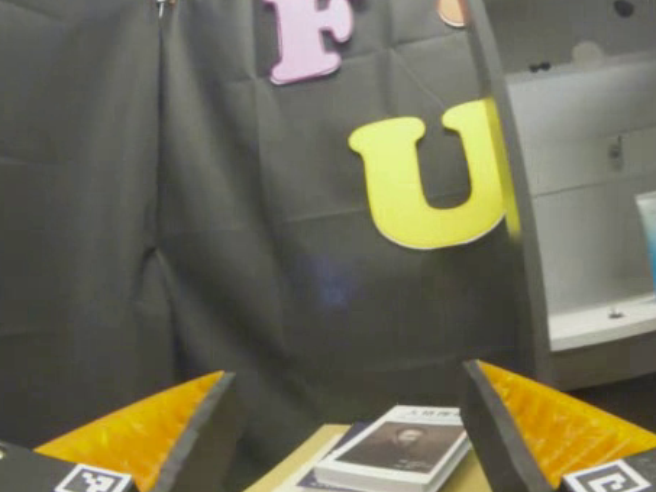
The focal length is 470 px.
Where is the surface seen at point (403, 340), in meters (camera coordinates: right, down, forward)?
(0.158, 0.237, 0.974)

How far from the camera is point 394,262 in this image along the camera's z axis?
3.193 ft

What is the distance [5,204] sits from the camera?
74.9cm

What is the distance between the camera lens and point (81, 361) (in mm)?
851

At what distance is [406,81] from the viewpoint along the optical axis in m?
0.974

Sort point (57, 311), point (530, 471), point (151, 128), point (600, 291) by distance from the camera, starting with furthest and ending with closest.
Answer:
1. point (151, 128)
2. point (57, 311)
3. point (600, 291)
4. point (530, 471)

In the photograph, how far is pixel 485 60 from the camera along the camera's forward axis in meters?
0.398

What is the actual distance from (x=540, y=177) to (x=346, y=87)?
553mm

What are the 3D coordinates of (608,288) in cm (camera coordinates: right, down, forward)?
(43.6, 9.9, 63.4)

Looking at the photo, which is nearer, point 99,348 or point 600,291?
point 600,291

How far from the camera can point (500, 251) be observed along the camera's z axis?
0.899 meters

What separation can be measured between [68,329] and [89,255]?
0.192 meters

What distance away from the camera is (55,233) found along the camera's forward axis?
2.791 feet

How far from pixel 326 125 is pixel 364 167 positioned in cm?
15.1

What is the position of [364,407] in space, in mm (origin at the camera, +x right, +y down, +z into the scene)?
(78, 431, 1017)

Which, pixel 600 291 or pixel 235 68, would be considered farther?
pixel 235 68

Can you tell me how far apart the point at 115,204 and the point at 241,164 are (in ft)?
1.072

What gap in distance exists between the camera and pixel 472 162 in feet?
2.964

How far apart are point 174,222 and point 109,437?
1073mm

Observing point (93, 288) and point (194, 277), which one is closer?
point (93, 288)

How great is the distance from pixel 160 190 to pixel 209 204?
0.528 ft

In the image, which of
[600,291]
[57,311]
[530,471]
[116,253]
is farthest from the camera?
[116,253]

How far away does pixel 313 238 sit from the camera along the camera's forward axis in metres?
1.031
